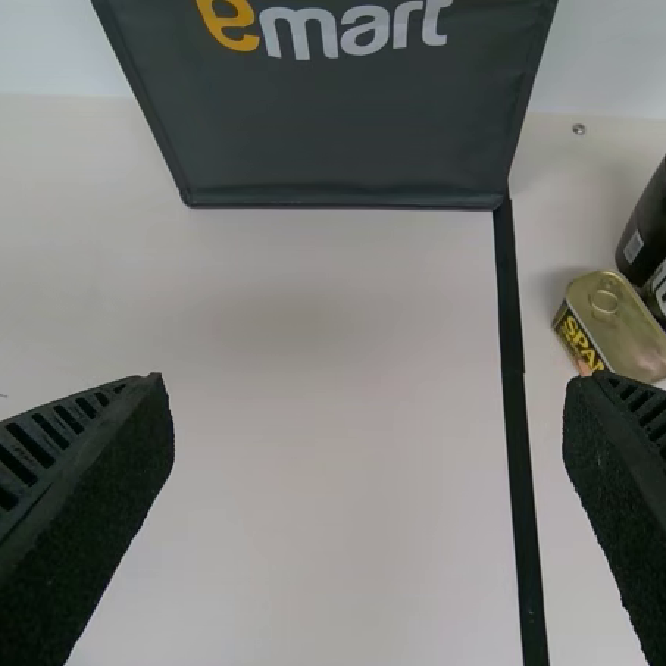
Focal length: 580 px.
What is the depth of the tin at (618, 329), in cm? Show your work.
Actual span ≈ 6.7 cm
Opposite edges: (575, 360), (647, 309)
Span in the image = √((647 − 575)² + (360 − 309)²) = 88 px
Distance = focal length × actual span ÷ span in the image = 580 × 6.7 ÷ 88 = 44.2 cm
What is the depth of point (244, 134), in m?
0.439
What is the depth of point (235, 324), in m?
0.478
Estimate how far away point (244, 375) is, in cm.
45.9
